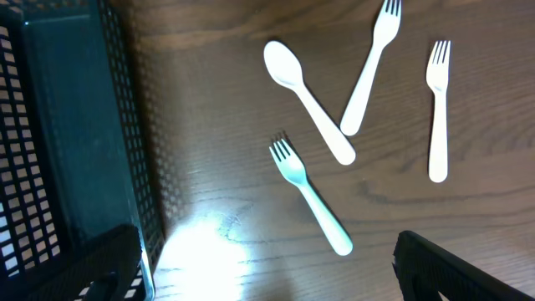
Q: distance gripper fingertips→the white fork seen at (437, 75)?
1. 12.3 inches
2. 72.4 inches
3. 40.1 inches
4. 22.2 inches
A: 1
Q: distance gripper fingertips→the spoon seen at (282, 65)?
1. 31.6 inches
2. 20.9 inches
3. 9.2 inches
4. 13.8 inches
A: 3
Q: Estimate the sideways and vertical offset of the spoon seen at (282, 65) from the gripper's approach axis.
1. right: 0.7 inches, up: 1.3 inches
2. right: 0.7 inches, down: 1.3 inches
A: 1
